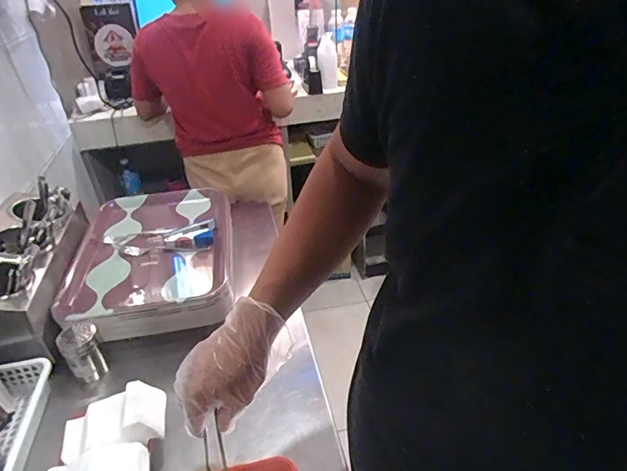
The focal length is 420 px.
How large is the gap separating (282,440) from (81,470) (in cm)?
26.4

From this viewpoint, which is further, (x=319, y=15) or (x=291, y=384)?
(x=319, y=15)

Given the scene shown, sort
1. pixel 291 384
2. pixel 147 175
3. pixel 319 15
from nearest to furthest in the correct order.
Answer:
1. pixel 291 384
2. pixel 147 175
3. pixel 319 15

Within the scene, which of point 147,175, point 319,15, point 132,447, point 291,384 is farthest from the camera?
point 319,15

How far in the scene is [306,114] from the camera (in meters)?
1.66

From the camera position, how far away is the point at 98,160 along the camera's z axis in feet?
5.04

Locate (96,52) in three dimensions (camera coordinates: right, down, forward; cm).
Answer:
(-95.2, -80.0, 183.4)

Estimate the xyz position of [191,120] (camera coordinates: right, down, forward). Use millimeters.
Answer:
(-380, -354, 1301)

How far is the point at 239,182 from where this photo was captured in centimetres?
141.0

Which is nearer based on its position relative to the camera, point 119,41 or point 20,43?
point 20,43

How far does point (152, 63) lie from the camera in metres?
1.21

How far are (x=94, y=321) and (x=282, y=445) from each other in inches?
15.28

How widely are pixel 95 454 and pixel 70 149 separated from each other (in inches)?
45.35

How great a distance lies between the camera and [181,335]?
0.82 meters

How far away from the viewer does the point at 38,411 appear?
25.04 inches

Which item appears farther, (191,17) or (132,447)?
(191,17)

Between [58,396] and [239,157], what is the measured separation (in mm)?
876

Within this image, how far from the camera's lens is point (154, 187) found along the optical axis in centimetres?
184.6

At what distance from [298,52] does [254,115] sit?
95.1cm

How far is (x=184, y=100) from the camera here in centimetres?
126.9

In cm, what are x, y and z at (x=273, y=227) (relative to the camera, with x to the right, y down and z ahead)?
(-11.4, -2.1, 117.8)

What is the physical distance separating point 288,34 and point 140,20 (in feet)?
2.28

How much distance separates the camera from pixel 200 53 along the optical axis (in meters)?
1.21
